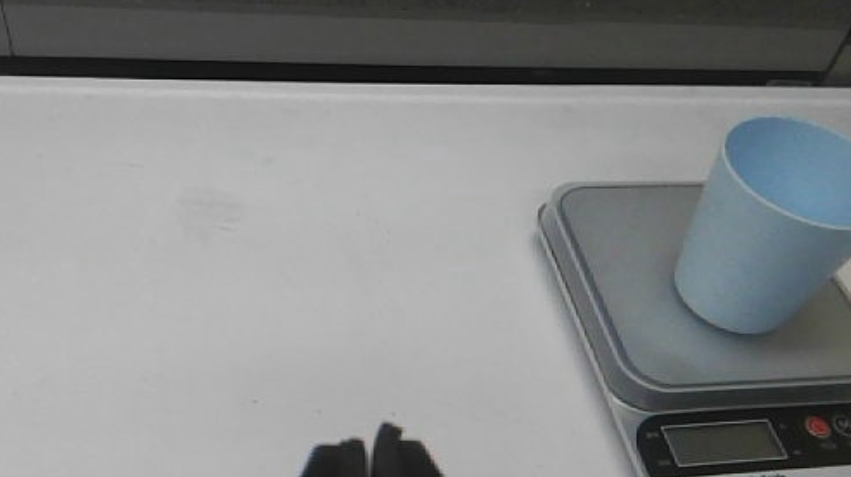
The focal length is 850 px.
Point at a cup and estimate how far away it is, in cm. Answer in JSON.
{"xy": [755, 249], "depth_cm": 36.8}
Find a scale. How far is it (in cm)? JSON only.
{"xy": [786, 419], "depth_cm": 40.2}
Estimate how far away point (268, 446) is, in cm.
38.6
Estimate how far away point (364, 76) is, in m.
0.60
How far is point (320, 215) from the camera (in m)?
0.50
